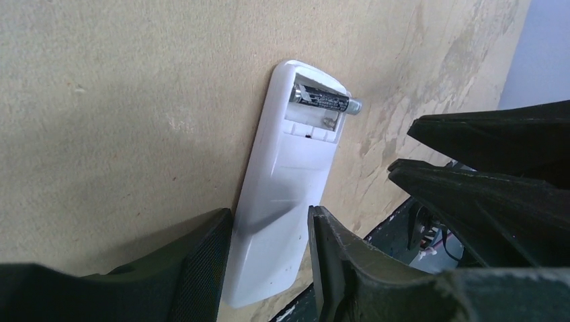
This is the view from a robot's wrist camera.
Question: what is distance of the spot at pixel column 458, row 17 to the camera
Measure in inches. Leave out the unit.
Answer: 10.9

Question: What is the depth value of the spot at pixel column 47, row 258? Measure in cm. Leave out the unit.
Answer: 9.9

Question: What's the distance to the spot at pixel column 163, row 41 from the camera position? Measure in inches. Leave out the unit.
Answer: 4.0

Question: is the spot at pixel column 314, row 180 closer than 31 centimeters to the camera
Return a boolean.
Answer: True

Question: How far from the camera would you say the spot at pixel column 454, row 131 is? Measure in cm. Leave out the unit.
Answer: 14.2

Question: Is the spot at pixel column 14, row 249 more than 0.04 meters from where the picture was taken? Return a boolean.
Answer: True

